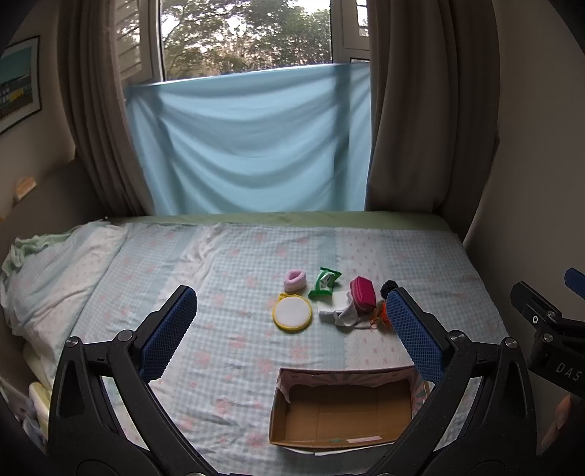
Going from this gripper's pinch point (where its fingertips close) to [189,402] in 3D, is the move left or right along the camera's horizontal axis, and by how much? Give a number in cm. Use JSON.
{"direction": "left", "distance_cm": 25.4}

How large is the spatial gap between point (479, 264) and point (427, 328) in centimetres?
108.2

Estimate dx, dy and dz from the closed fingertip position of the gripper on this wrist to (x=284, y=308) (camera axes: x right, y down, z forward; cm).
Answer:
(-2.5, 19.6, 46.5)

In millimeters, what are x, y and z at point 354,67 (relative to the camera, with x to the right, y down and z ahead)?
(265, -678, 781)

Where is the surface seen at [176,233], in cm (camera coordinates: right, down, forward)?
(-51.2, 4.0, 89.8)

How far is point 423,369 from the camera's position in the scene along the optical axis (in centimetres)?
6.7

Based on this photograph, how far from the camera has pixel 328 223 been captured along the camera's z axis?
0.89m

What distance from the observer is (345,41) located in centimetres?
71.6

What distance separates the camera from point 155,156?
1057mm

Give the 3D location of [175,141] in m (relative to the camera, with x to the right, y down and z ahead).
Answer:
(-0.615, -0.434, 1.007)

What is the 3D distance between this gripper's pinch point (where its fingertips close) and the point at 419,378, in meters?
0.46

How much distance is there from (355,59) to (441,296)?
0.99 m

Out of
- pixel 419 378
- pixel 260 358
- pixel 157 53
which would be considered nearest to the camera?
pixel 419 378

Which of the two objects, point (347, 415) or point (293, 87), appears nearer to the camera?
point (347, 415)

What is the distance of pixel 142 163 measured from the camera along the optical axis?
107.7 centimetres

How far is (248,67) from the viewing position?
0.81 m

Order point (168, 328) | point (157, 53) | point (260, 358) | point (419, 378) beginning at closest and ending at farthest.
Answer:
point (168, 328)
point (419, 378)
point (260, 358)
point (157, 53)

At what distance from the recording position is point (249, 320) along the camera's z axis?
0.58 metres

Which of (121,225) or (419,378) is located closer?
(419,378)

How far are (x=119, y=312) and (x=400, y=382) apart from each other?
886 mm

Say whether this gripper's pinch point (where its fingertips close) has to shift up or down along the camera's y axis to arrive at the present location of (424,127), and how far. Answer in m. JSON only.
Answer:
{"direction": "up", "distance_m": 0.397}

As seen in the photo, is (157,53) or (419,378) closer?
(419,378)

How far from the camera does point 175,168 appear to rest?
1.10m

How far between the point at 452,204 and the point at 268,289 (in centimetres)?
87.5

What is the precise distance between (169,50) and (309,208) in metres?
1.15

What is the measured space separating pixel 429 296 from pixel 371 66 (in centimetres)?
83.3

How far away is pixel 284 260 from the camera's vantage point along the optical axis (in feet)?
2.49
